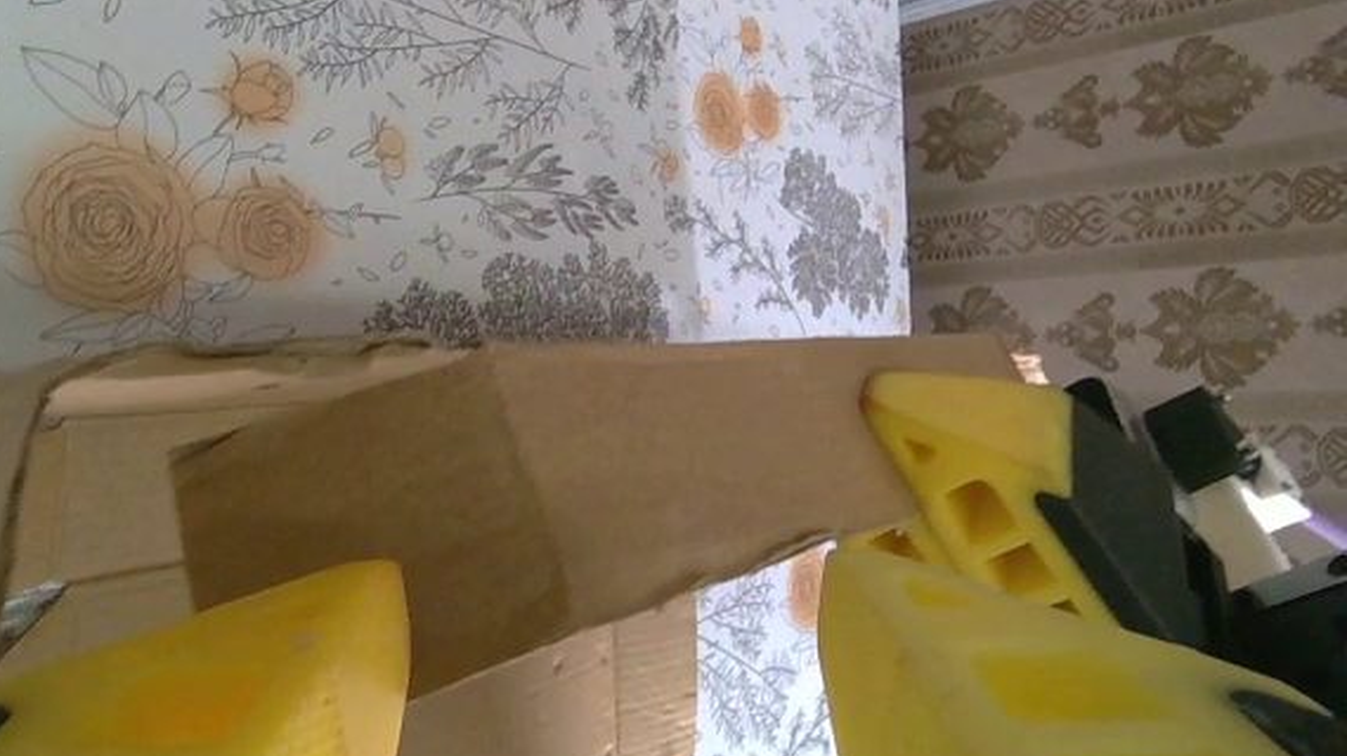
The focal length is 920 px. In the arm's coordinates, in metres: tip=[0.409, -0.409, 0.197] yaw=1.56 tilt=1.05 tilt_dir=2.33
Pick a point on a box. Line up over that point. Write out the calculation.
Box: at (556, 487)
Spot straight below the gripper: (540, 591)
Gap right in the image ≈ 0.007 m
Gap up in the image ≈ 0.011 m
Image right, in the arm's axes = (cos(yaw), sin(yaw)) = (cos(1.56), sin(1.56)) = (0.011, 1.000)
Image up, in the arm's axes = (-sin(yaw), cos(yaw)) = (-1.000, 0.011)
Move = gap right × image right + gap up × image up = 0.007 × (0.011, 1.000) + 0.011 × (-1.000, 0.011) = (-0.011, 0.007) m
Target = tip + move = (0.409, -0.409) + (-0.011, 0.007) = (0.398, -0.402) m
Distance to move = √((-0.011)² + 0.007²) = 0.013 m
Lined up to begin with (within 0.02 m)? 0.013 < 0.02, so yes
